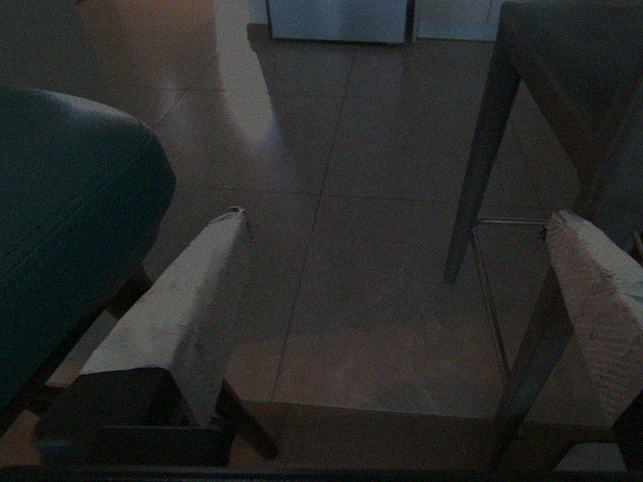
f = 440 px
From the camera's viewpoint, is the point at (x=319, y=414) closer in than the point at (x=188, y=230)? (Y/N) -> Y.
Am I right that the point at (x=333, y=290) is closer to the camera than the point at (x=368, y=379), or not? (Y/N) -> N.
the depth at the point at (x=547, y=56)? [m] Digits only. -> 0.445
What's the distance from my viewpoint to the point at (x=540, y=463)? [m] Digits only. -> 0.665
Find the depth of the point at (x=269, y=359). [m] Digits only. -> 0.830
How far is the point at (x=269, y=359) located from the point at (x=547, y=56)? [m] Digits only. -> 0.665
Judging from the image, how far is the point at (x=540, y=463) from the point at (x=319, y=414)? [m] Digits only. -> 0.373
